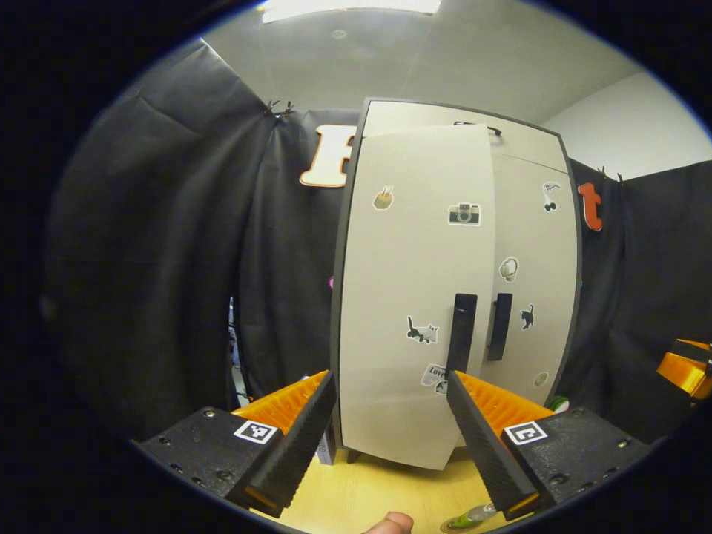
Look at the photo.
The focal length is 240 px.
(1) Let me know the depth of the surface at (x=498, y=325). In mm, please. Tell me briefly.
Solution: Depth: 338 millimeters.
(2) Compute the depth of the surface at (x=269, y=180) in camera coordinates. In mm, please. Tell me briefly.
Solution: Looks like 769 millimeters.
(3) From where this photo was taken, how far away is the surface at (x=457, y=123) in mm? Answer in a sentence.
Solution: The surface at (x=457, y=123) sits about 384 millimeters away.
